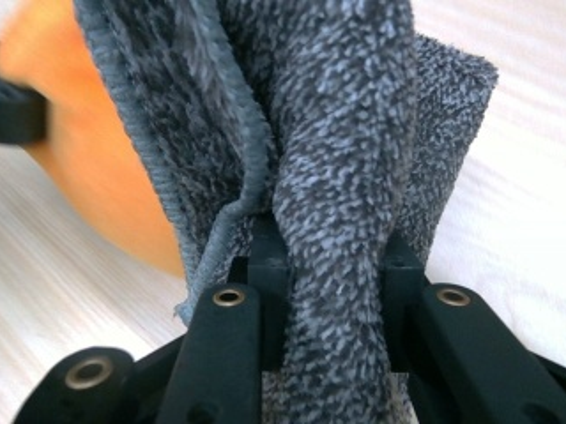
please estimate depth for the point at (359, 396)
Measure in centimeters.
6.8 cm
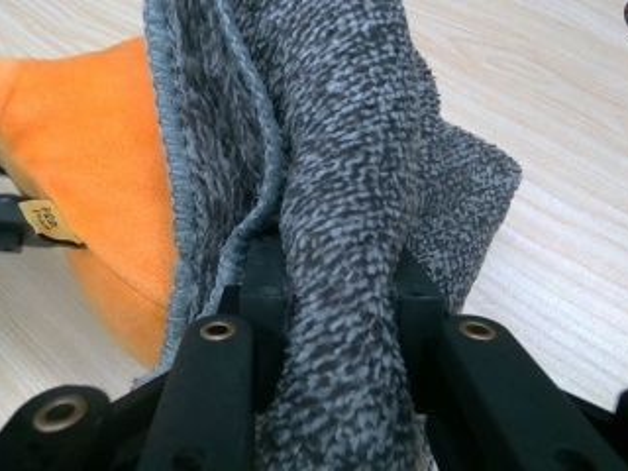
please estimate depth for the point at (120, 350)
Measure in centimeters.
19.2 cm
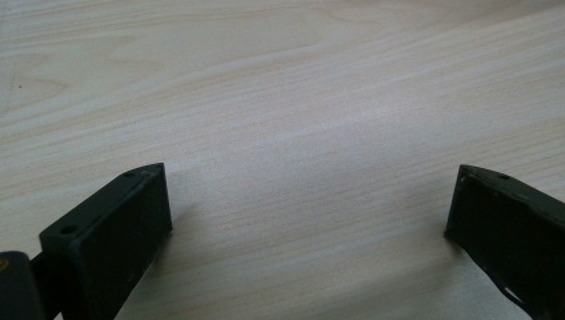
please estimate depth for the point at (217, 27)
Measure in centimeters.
14.6 cm
